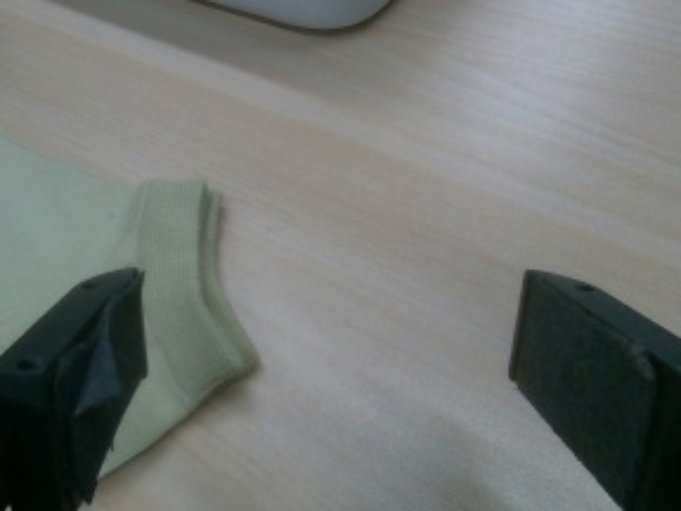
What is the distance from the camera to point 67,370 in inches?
2.46

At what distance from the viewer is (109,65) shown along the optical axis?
0.222 m

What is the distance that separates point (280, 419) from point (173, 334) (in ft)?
0.130

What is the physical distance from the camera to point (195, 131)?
19.6cm

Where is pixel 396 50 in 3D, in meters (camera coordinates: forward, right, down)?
(0.222, 0.023, -0.086)

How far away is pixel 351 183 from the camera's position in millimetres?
181

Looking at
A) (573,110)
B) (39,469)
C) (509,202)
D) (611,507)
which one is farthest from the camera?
(573,110)

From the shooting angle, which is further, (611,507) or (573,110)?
(573,110)

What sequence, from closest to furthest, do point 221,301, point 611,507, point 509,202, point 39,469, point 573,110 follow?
point 39,469 < point 611,507 < point 221,301 < point 509,202 < point 573,110

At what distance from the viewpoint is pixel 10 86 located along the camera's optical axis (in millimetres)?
214

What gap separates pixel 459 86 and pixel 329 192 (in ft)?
0.242

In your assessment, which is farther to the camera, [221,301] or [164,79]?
[164,79]

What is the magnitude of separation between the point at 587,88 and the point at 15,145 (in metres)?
0.225

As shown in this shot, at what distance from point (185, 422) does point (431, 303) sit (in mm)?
78

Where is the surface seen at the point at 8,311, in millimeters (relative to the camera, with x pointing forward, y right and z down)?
(151, -105, 18)

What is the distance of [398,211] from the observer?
6.87 inches

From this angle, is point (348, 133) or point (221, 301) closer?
point (221, 301)

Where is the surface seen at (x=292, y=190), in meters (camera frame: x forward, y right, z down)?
(0.179, -0.017, -0.023)

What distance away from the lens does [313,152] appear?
189 millimetres

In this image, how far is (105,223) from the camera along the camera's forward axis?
171 mm

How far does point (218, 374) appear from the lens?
0.456 feet

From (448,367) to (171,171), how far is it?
0.118 metres

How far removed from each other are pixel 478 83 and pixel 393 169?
0.187ft
